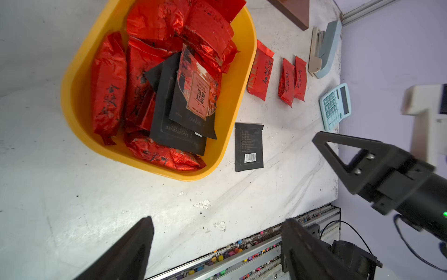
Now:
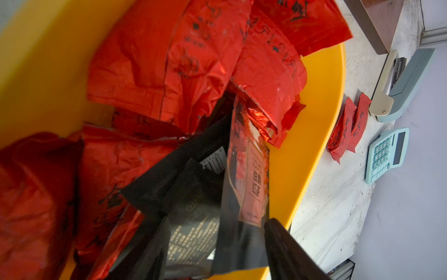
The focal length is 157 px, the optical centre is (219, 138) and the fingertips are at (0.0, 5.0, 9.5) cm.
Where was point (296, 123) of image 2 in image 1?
[235, 60]
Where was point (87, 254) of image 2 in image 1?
[130, 121]
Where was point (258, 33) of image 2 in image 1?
[198, 7]
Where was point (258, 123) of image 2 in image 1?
[207, 55]
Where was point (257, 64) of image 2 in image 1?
[200, 20]
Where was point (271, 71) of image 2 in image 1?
[208, 23]
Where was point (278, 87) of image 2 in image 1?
[213, 31]
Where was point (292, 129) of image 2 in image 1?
[233, 63]
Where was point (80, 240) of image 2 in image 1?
[128, 107]
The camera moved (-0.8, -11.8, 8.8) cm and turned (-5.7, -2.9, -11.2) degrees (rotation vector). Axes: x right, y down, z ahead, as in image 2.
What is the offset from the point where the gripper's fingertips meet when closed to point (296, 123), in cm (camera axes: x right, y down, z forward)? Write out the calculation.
In image 1: (235, 60)
Lens distortion: small, but non-square pixels can throw off triangulation
Depth ≈ 14.7 cm
Right of the camera = (x - centre x) · depth / focal length = (296 - 219) · 14.7 / 157 = 7.2 cm
Down from the camera = (y - centre y) · depth / focal length = (123 - 138) · 14.7 / 157 = -1.4 cm
Offset = (right, down, depth) - fingertips = (7.2, -1.4, 14.7) - (0.0, 5.0, 9.5) = (7.2, -6.4, 5.2) cm
Between the fingers? no
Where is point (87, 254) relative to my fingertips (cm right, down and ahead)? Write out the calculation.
In image 1: (130, 121)
Lens distortion: small
With the camera's turn undone = (130, 121) rotated by (5.7, 2.9, 11.2) degrees = (145, 89)
Shift in y = 89 - 254 = -165 px
Pixels from centre = 89 - 138 = -49 px
Depth = (focal length · move down - pixels from centre · move ahead) / shift = (157 · (-11.8) - (-49) · 8.8) / (-165) = (-1852.6 - (-431.2)) / (-165) = -1421.4 / (-165) = 8.6 cm
Right of the camera ≈ -7.3 cm
Down from the camera ≈ 6.0 cm
Offset = (right, down, depth) - fingertips = (-7.3, 6.0, 8.6) - (0.0, 5.0, 9.5) = (-7.3, 1.0, -0.9) cm
Between the fingers? no
